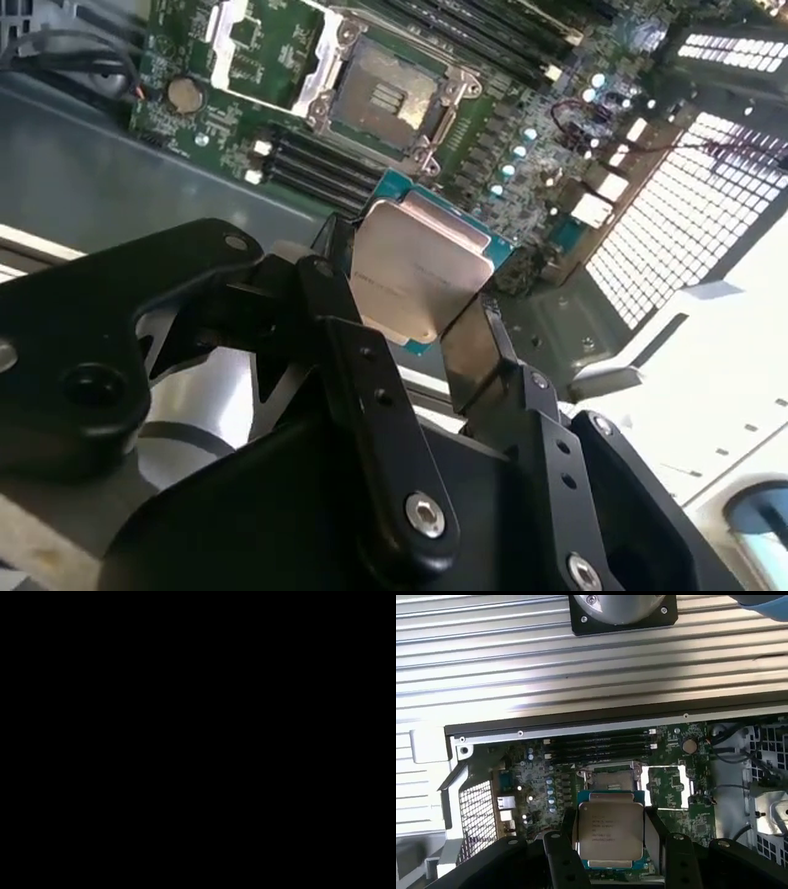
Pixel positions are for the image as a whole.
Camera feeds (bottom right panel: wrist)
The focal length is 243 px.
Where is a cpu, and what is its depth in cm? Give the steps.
Position in the image: (610, 830)
Opposite edges: (610, 867), (611, 792)
Apparent size = √((611 - 610)² + (867 - 792)²) = 75 px
Actual size ≈ 4.9 cm
Depth = focal length × actual size / apparent size = 243 × 4.9 / 75 = 15.9 cm
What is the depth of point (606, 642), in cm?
36.7
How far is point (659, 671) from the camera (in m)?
0.367
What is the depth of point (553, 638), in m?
0.368
